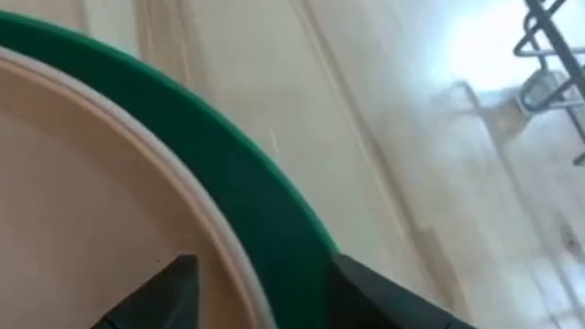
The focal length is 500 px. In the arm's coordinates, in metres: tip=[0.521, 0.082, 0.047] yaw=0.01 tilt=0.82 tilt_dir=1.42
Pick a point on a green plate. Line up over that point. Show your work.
Green plate: pixel (285, 239)
Going straight down, the gripper lands at: (275, 281)
Offset right in the picture: about 0.008 m
Offset up in the picture: about 0.018 m
Picture right, in the arm's axes = (cos(yaw), sin(yaw)) = (cos(0.01), sin(0.01)) = (1.000, 0.010)
Picture up, in the arm's axes = (-sin(yaw), cos(yaw)) = (-0.010, 1.000)
Move = offset right * picture right + offset up * picture up = 0.008 * (1.000, 0.010) + 0.018 * (-0.010, 1.000) = (0.008, 0.018) m
Target = tip + move = (0.521, 0.082) + (0.008, 0.018) = (0.529, 0.100) m
Distance to move = sqrt(0.008^2 + 0.018^2) = 0.01970 m
Lined up before moving (within 0.02 m)? 0.01970 < 0.02, so yes
